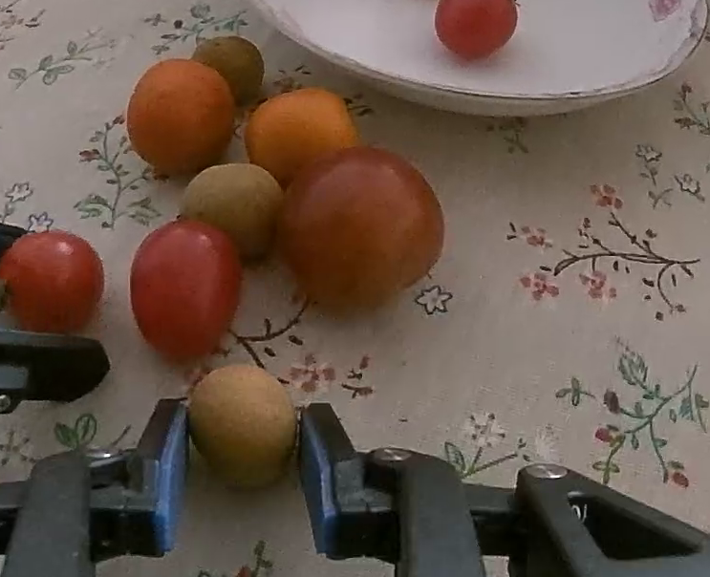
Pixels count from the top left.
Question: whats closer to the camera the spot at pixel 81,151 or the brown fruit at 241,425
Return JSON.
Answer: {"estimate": "brown fruit at 241,425"}

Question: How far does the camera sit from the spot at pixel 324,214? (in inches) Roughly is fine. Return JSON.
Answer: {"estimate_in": 7}

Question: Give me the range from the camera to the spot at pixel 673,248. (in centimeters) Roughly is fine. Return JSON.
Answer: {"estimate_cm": 21}

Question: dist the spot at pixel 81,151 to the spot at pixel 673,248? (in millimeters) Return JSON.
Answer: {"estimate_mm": 200}

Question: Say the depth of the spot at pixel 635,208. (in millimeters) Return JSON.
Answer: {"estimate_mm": 219}

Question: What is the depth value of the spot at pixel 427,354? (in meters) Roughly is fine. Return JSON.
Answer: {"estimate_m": 0.19}

